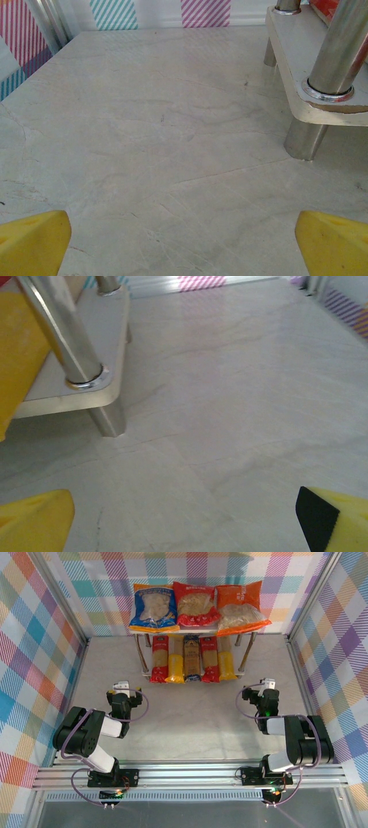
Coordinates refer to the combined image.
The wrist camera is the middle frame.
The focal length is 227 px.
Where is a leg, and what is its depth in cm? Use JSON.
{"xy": [109, 417], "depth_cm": 18.9}
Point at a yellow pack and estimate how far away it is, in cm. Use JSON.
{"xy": [17, 350], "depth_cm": 15.6}
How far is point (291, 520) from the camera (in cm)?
14.9
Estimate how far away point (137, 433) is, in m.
0.207
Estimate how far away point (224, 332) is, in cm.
30.9
